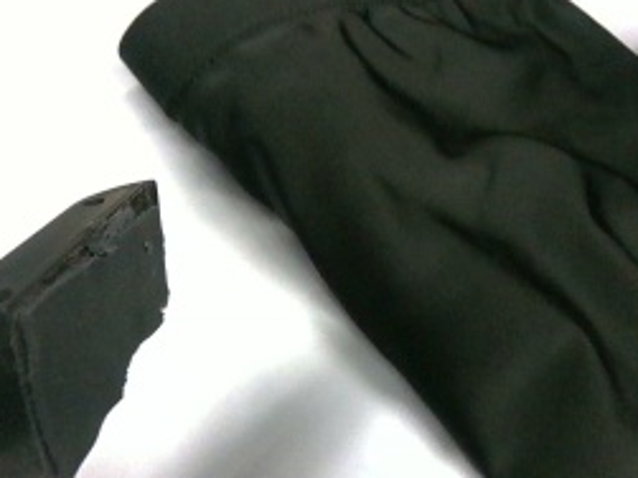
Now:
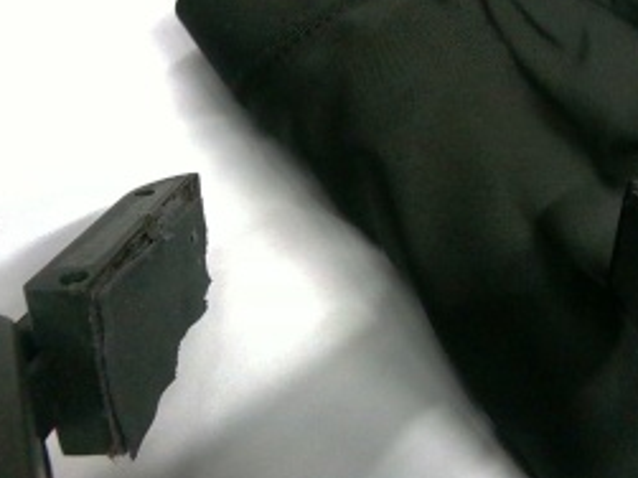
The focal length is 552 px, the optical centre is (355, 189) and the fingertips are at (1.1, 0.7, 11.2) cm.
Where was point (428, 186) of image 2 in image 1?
[310, 171]
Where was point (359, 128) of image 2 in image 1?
[252, 128]
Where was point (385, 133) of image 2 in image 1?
[271, 131]
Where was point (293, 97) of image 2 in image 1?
[204, 109]
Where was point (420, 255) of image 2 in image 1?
[306, 224]
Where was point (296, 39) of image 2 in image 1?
[203, 67]
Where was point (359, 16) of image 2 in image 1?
[248, 47]
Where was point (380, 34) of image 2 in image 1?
[263, 60]
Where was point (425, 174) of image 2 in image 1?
[306, 161]
